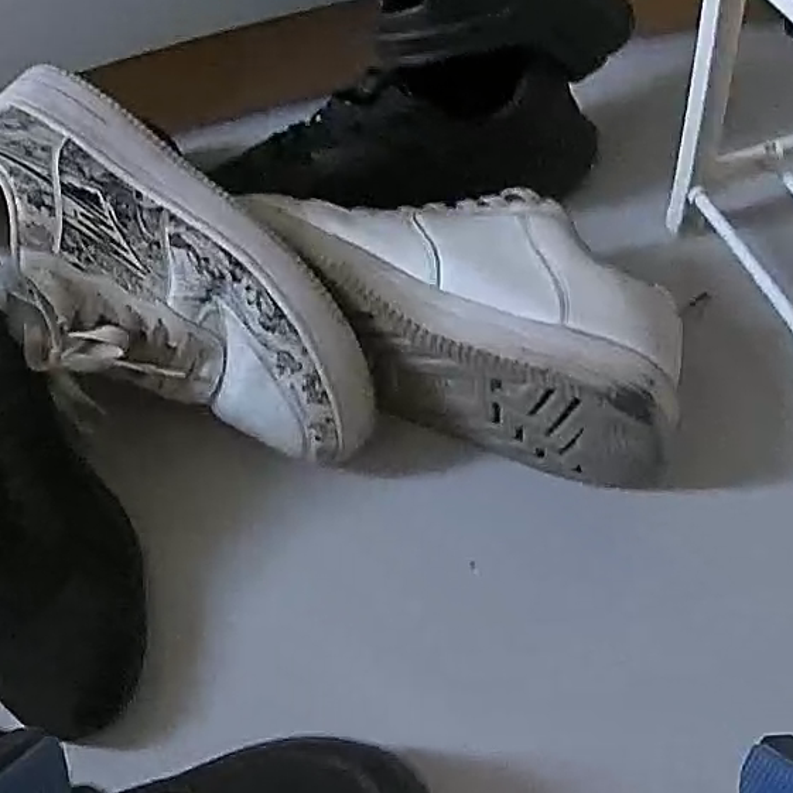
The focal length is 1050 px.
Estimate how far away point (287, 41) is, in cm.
70.1
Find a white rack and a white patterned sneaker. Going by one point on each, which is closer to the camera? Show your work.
White rack: pixel (725, 173), depth: about 62.3 cm
White patterned sneaker: pixel (137, 274), depth: about 54.5 cm
Comparison: 54.5 < 62.3
Closer: white patterned sneaker
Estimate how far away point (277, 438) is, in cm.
58.2
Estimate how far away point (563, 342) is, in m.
0.543
